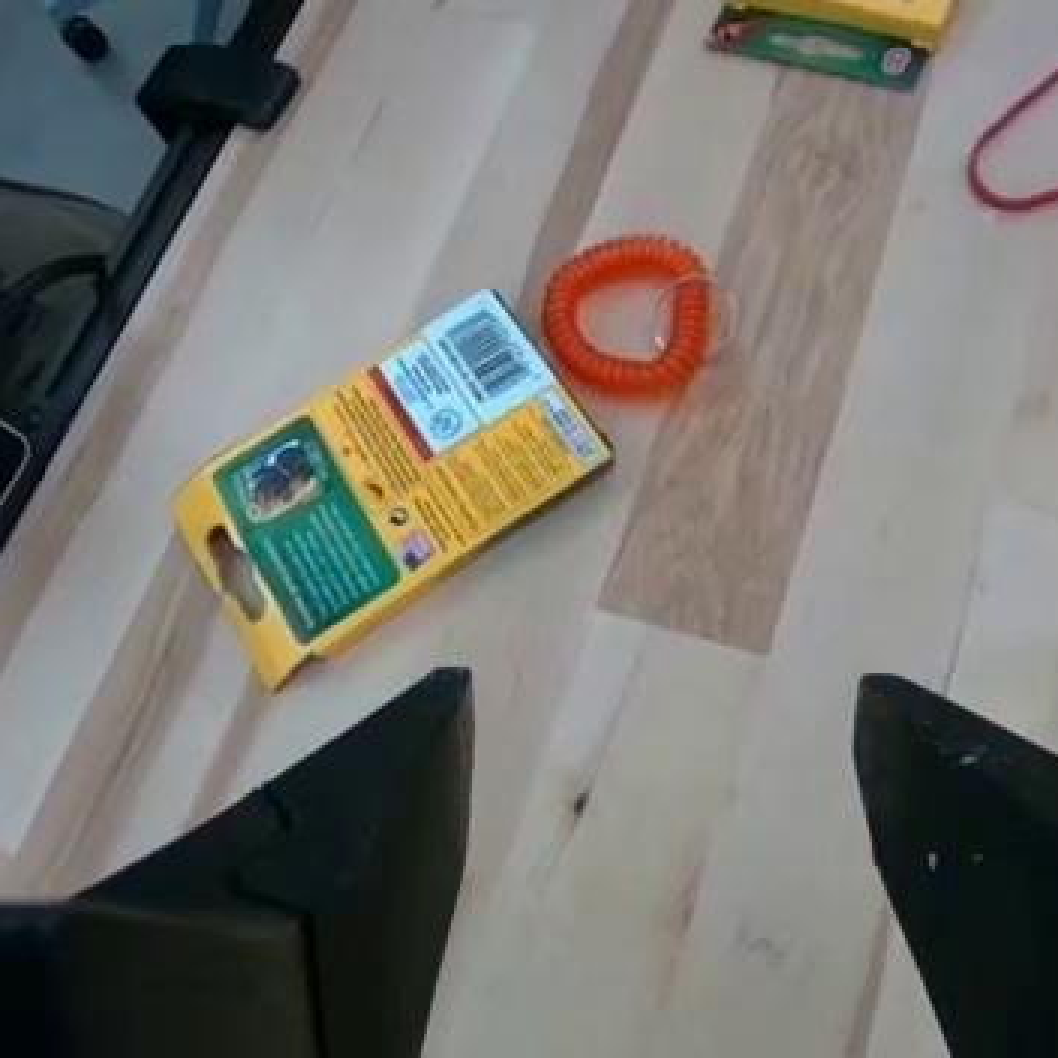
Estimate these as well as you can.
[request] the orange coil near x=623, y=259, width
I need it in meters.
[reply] 0.049 meters, roughly.
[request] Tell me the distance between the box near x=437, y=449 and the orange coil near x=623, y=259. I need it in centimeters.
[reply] Just about 8.1 centimeters.
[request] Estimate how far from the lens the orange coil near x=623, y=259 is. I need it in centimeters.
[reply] Maybe 29.2 centimeters.
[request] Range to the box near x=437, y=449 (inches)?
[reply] 10.7 inches or so.
